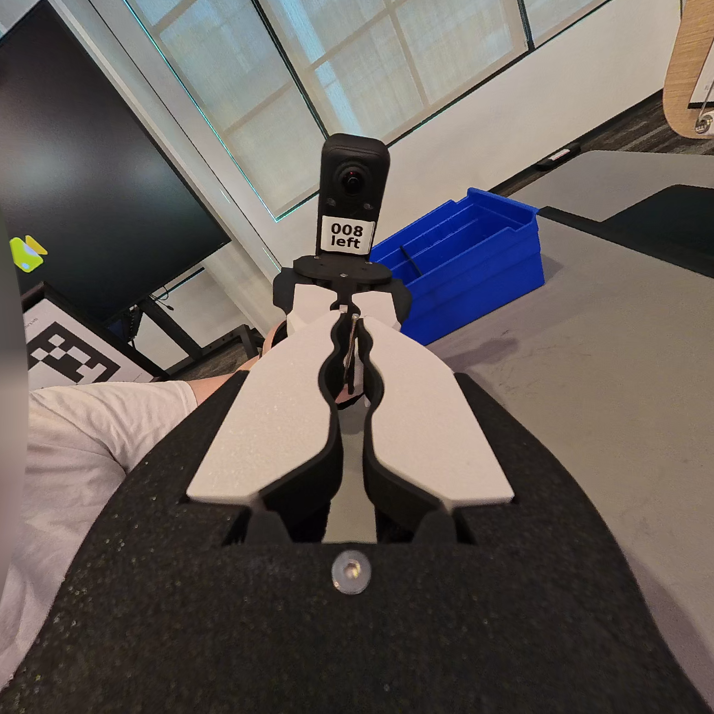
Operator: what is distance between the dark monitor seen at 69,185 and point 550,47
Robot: Approximately 3.09 m
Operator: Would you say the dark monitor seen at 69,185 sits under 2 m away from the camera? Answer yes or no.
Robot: Yes
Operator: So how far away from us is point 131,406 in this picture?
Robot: Approximately 0.40 m
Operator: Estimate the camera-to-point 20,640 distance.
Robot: Approximately 0.28 m
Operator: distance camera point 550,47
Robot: Approximately 2.22 m
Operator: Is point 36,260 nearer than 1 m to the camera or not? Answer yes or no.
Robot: No
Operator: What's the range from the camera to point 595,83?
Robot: Approximately 2.34 m
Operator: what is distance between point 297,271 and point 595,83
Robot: Approximately 3.40 m
